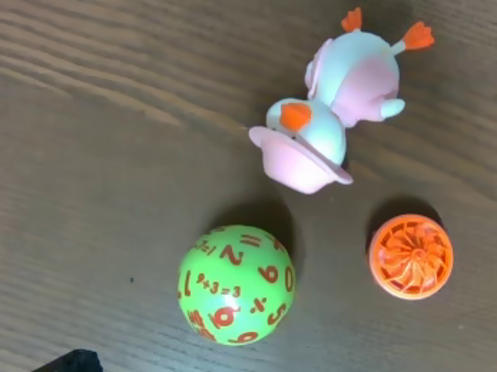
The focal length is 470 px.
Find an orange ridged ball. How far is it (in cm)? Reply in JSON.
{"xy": [411, 253], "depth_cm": 27.9}
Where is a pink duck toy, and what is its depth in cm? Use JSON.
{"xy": [328, 112], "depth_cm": 26.6}
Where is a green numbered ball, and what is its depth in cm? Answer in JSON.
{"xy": [237, 286], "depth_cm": 23.1}
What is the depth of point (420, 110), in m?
0.32
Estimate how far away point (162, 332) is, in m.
0.29
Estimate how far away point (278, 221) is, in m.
0.30
